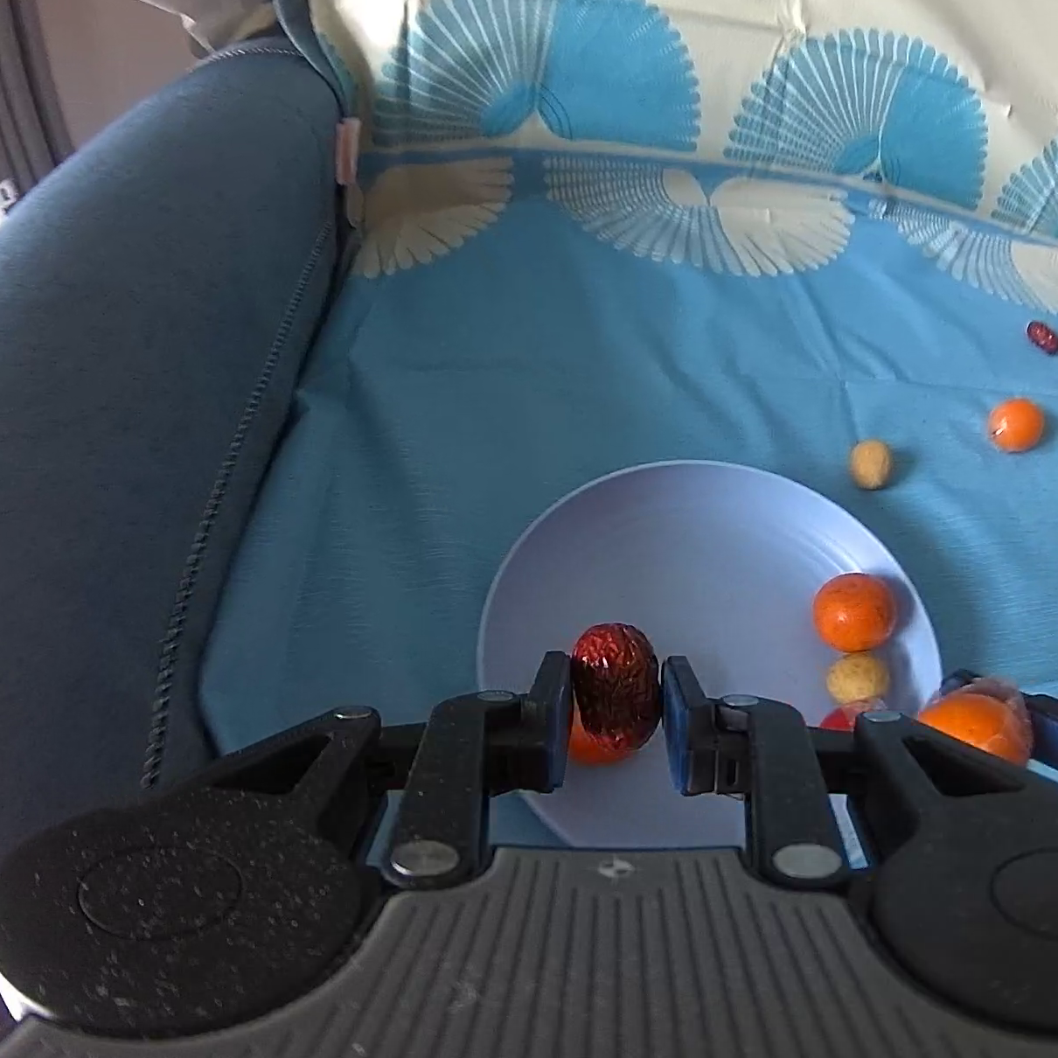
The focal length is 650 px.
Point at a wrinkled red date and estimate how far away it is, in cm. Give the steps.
Position in the image: (616, 687)
Opposite edges: (616, 623), (616, 748)
Span in pixels = 748 - 623 = 125 px
Real span ≈ 2.7 cm
Distance = focal length × real span / span in pixels = 650 × 2.7 / 125 = 14.0 cm
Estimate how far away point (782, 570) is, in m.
0.298
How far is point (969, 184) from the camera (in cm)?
51.4
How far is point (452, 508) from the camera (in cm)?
31.0
